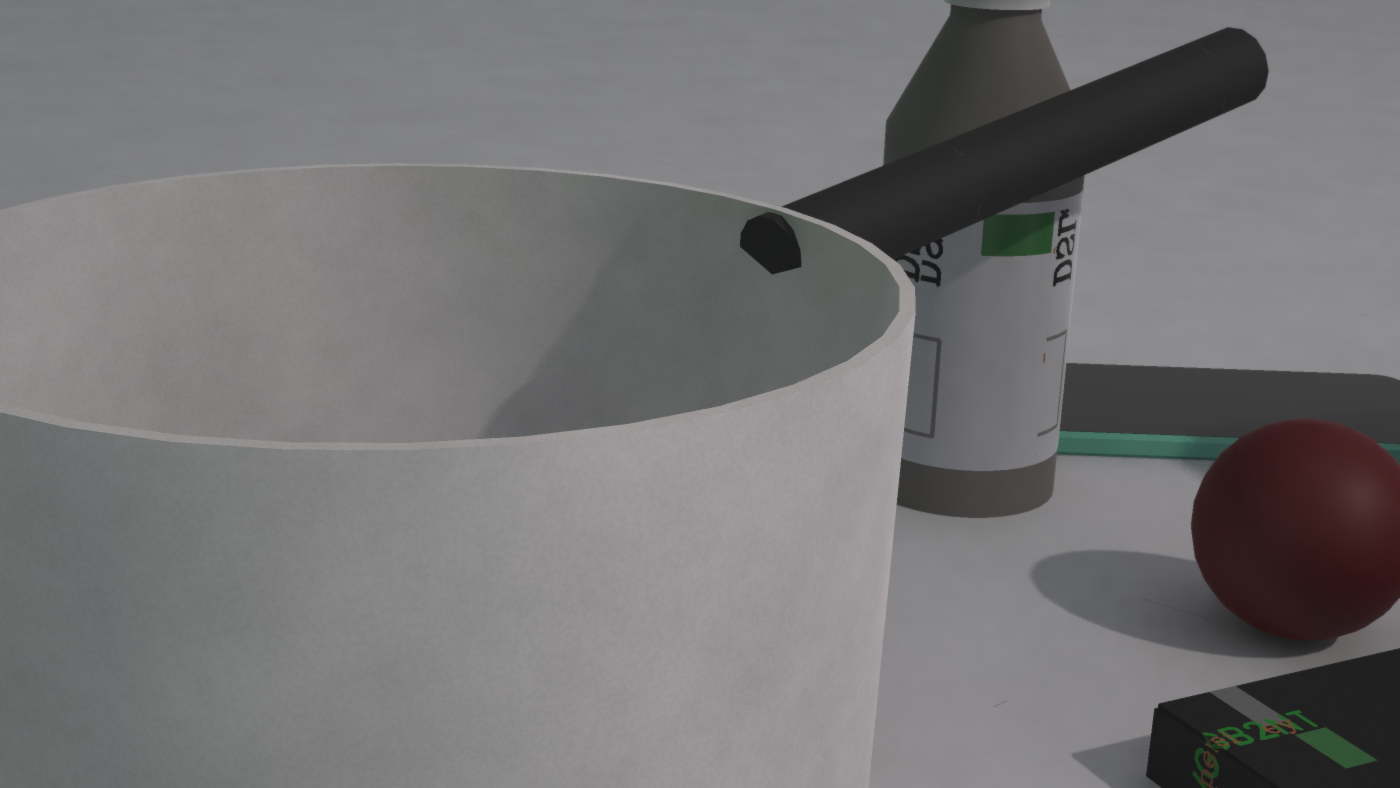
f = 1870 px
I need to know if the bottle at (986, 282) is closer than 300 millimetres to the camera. no
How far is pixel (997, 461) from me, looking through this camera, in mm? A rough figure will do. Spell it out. five hundred fifty millimetres
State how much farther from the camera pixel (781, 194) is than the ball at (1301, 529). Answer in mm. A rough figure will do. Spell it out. five hundred six millimetres
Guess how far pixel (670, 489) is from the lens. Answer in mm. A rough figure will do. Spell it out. two hundred ninety millimetres
